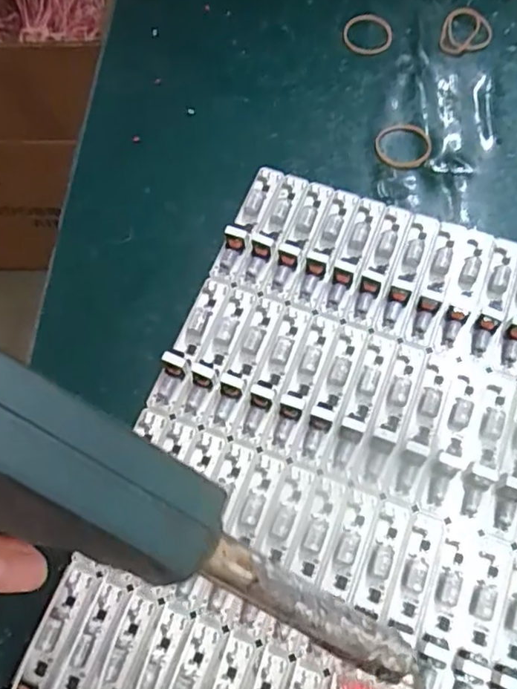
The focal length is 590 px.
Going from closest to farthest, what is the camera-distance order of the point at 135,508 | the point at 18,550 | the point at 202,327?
the point at 135,508, the point at 18,550, the point at 202,327

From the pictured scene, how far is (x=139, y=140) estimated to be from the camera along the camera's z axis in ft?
1.150

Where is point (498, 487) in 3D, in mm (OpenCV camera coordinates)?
(106, 63, 258)

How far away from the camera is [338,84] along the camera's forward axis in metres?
0.355

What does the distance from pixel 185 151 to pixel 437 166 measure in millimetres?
145

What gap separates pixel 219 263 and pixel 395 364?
0.105 m

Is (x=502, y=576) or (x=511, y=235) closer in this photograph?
(x=502, y=576)

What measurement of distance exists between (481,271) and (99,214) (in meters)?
0.206

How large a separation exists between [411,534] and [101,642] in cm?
14.0

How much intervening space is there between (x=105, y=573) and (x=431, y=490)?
0.148 metres

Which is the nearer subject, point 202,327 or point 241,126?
point 202,327

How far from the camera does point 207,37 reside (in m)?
0.382

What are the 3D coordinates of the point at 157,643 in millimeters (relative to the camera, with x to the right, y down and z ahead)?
(-42, 125, 250)

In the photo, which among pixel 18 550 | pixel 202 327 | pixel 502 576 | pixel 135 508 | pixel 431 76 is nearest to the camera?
pixel 135 508

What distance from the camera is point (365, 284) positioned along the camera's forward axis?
0.297m

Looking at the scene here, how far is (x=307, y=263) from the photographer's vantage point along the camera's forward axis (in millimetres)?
303

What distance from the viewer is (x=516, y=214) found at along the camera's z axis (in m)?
0.310

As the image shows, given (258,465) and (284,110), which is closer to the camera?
(258,465)

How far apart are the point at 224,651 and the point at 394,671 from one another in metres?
0.086

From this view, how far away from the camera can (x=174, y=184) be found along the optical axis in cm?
34.3

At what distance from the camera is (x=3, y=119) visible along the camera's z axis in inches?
30.97

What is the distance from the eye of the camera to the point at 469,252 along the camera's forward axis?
305mm

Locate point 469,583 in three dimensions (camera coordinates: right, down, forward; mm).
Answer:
(90, 102, 249)
